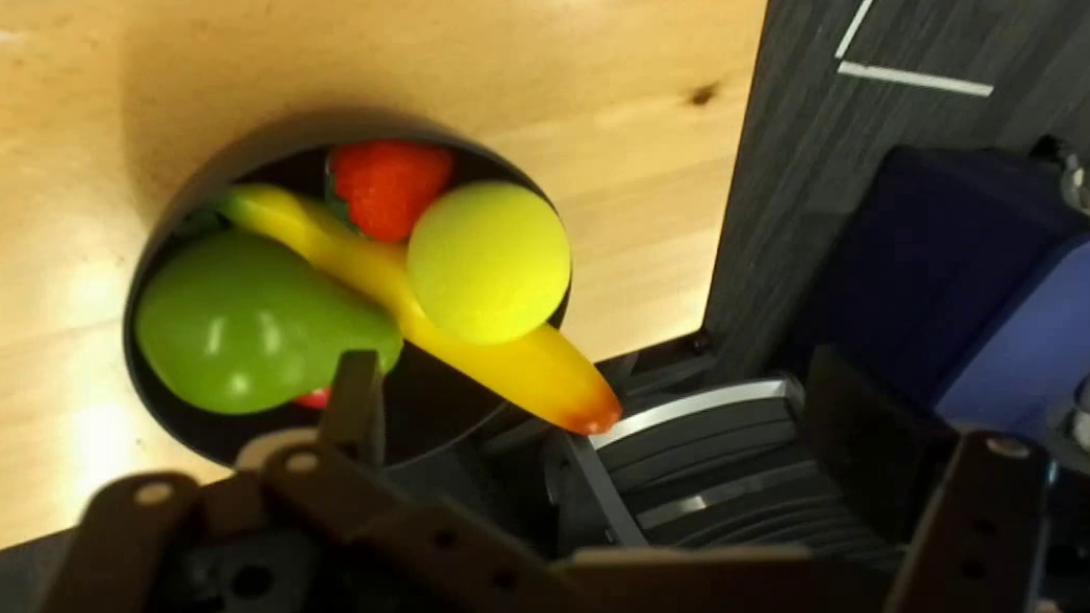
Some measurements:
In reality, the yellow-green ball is 0.062m wide.
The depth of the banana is 0.305m.
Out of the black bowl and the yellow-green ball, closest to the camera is the yellow-green ball.
